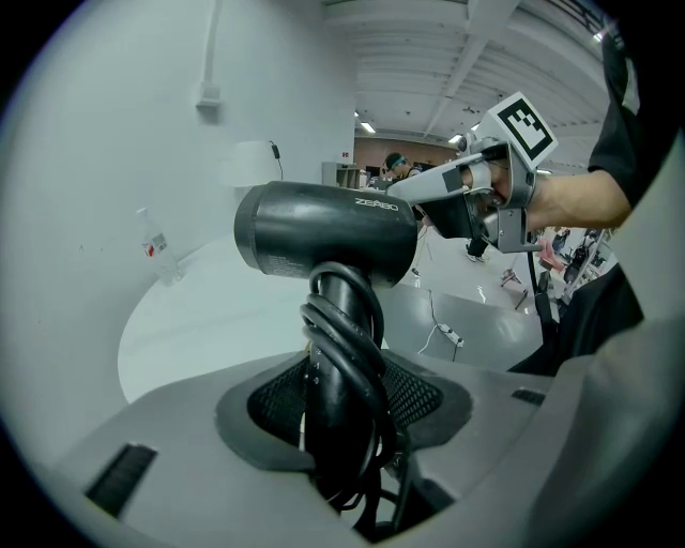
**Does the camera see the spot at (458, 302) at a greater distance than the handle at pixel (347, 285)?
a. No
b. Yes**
b. Yes

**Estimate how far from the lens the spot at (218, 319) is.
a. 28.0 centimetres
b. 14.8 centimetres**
a. 28.0 centimetres

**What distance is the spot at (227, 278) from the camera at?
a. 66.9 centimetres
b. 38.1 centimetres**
b. 38.1 centimetres

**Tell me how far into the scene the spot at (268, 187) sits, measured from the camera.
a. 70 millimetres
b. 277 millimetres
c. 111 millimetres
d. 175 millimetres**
c. 111 millimetres

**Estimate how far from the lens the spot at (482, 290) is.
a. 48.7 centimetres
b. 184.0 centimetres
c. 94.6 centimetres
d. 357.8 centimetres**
b. 184.0 centimetres

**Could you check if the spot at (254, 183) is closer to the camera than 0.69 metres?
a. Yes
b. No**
a. Yes

